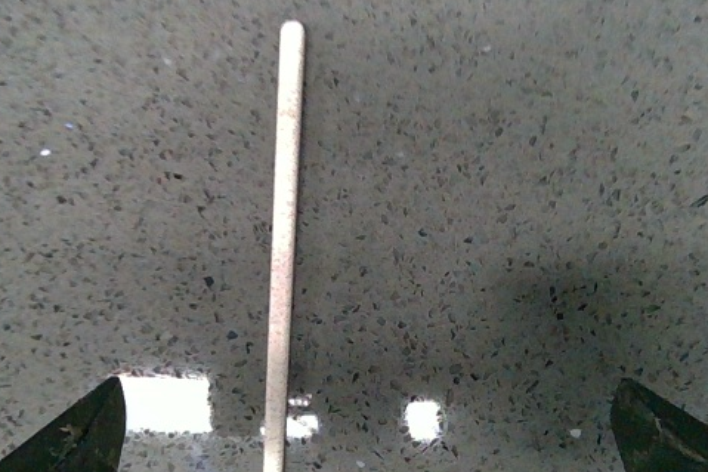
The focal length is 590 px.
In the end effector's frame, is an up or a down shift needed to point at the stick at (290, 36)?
up

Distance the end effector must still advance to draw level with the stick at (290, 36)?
110 mm

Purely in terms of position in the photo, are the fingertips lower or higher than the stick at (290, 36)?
lower

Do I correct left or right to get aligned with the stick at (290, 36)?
left

